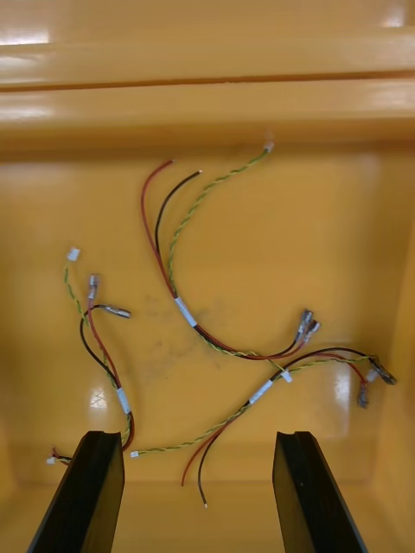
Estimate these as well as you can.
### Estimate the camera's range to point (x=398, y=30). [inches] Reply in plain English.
In this image, the depth of point (x=398, y=30) is roughly 5.2in.

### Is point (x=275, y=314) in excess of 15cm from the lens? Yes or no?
Yes

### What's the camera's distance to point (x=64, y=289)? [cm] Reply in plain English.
Point (x=64, y=289) appears at a camera distance of 23.2cm.

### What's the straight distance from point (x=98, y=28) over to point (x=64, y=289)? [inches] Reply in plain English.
Point (x=64, y=289) lies at a distance from point (x=98, y=28) of about 6.2in.

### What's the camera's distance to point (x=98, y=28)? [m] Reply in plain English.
Relative to the camera, point (x=98, y=28) sits at a depth of 0.186m.

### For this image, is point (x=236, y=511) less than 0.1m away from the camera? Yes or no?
No

